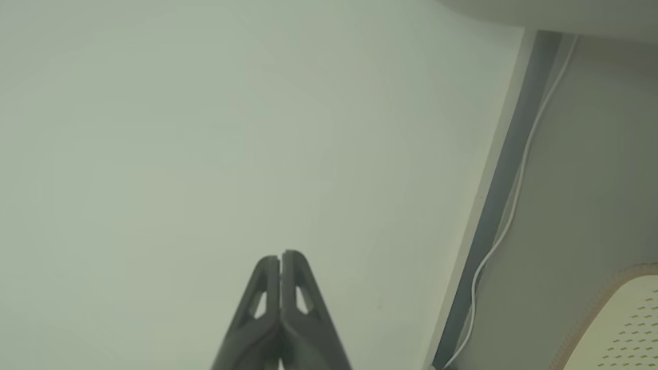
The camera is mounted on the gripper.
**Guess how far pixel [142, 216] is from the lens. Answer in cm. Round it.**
66cm

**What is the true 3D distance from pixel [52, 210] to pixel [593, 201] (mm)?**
853mm

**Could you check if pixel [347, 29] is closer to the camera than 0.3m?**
No

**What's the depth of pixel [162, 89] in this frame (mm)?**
595mm

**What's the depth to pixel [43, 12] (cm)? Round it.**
52cm

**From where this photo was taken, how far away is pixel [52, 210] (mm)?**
615mm

